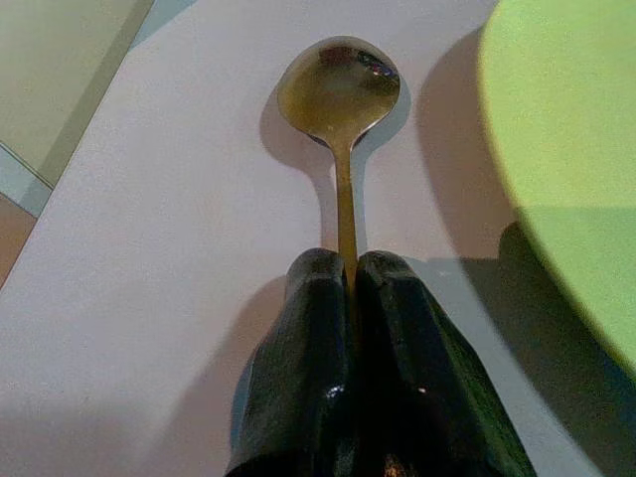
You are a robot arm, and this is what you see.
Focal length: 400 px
[INFO] lens-to-spot at pixel x=519, y=455 distance (metres): 0.058
[INFO] proximity winner the spot at pixel x=30, y=397 vs the spoon at x=340, y=94: spot at pixel x=30, y=397
[INFO] the spot at pixel x=293, y=162 distance to camera (metres): 0.128
[INFO] distant one of the spot at pixel x=86, y=96, the spot at pixel x=253, y=104: spot at pixel x=86, y=96
[INFO] the spot at pixel x=60, y=145 distance from viewpoint (metres): 0.193
[INFO] camera range to the spot at pixel x=414, y=27 (metres): 0.153
